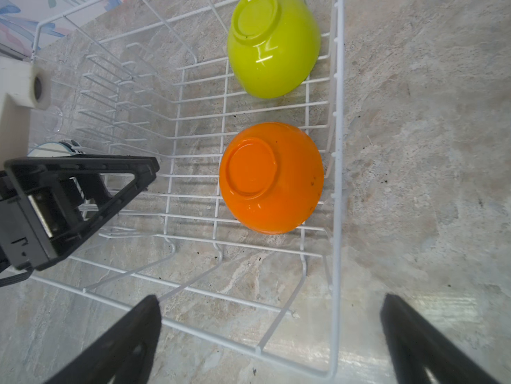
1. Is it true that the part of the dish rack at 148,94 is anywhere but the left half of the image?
No
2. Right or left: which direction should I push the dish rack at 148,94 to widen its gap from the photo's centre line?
Left
